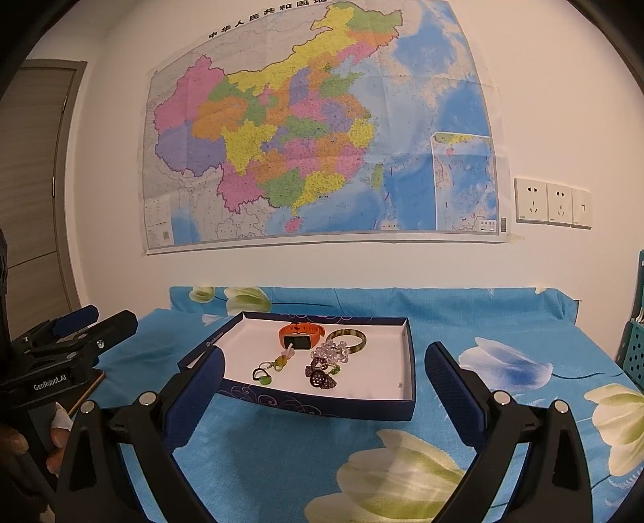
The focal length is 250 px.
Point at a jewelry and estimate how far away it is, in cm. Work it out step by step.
Location: (302, 336)
Edges: (278, 335), (321, 336)
Apparent size = sqrt((321 - 278)^2 + (336 - 335)^2) = 43 px
True size: about 6.6 cm
Depth = focal length * true size / apparent size = 250 * 6.6 / 43 = 38.4 cm
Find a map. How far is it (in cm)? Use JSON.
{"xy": [318, 117], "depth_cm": 40.4}
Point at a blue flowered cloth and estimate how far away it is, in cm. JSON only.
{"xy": [258, 464], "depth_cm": 17.2}
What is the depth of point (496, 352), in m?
0.29
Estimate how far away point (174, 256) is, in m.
0.59
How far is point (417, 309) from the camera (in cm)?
43.7
